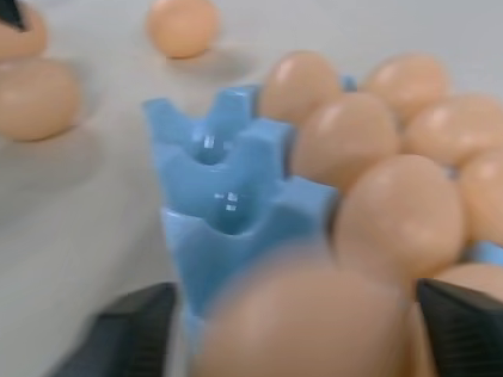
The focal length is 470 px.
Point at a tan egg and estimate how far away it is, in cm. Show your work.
Location: (26, 100)
Endpoints: (26, 59), (26, 140)
Span in the image = 140 - 59 = 81 px
Actual span ≈ 3.9 cm
Distance = focal length * actual span / span in the image = 470 * 3.9 / 81 = 22.6 cm
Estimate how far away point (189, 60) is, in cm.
32.2
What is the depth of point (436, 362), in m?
0.088
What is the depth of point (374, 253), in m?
0.140
